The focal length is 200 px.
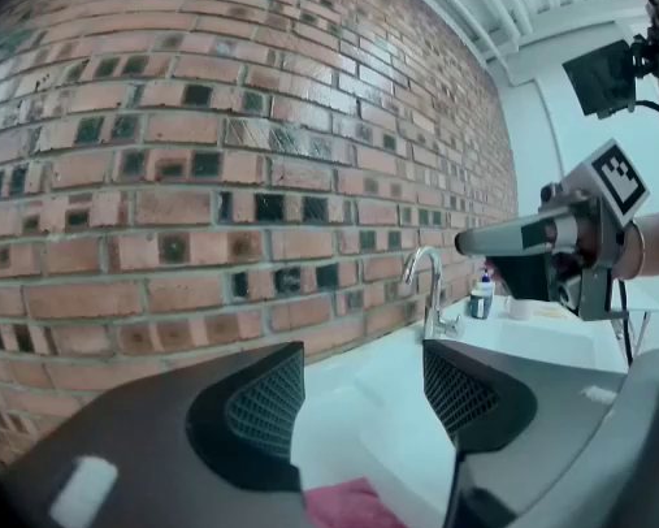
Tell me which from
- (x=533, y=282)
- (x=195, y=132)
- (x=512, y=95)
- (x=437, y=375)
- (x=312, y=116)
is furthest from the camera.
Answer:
(x=512, y=95)

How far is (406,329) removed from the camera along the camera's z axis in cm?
47.1

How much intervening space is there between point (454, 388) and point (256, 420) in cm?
7.7

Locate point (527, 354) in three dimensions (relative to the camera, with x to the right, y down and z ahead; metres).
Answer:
(0.543, 0.275, 0.364)

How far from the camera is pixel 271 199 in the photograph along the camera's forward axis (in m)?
0.307

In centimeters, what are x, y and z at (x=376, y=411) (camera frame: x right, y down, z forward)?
(7.2, 26.0, 29.5)

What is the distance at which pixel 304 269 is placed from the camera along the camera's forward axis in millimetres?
345

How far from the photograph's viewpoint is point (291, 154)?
0.311 metres

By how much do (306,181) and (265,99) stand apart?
16.6cm

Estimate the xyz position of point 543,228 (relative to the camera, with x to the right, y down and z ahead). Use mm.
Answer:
(162, -25, 95)

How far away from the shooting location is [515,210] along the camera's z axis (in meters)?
0.951

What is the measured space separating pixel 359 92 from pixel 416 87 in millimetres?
273

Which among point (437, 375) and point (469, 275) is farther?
point (469, 275)

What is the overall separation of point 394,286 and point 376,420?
0.930 ft

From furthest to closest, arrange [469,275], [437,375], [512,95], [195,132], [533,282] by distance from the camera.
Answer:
[512,95]
[469,275]
[195,132]
[533,282]
[437,375]

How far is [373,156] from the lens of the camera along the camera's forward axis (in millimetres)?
388

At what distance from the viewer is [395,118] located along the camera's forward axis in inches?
16.07

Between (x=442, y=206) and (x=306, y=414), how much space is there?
2.058 feet

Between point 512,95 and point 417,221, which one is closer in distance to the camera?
point 417,221

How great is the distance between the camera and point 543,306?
0.452m

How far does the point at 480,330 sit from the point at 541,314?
0.906 ft

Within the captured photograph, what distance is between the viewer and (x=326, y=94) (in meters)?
0.322

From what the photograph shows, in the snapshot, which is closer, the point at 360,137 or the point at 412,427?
the point at 412,427
